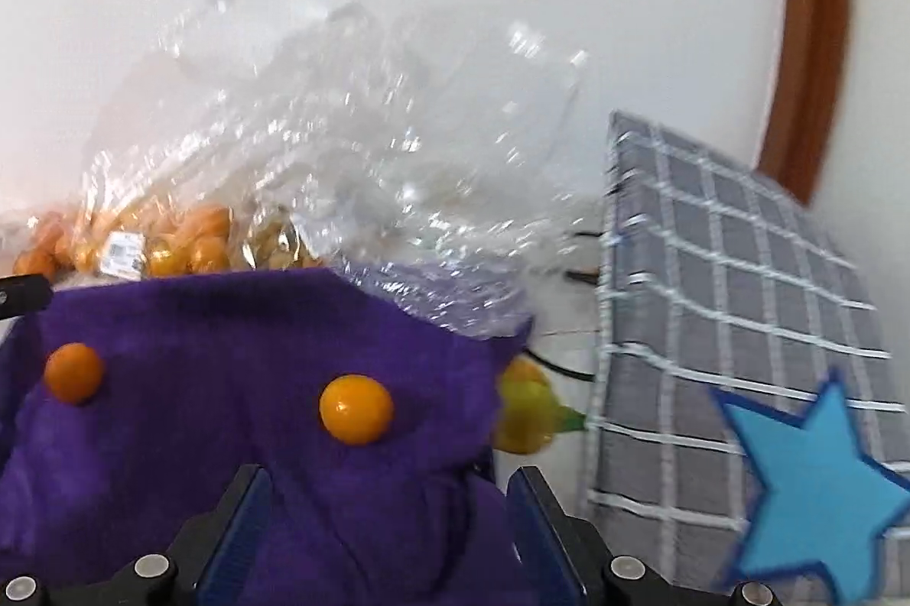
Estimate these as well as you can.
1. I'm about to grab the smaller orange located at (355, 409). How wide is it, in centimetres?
3.6
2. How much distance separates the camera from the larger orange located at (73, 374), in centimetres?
24.6
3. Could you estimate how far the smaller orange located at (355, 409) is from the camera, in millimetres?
216
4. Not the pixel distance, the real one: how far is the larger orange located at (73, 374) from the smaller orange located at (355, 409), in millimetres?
184
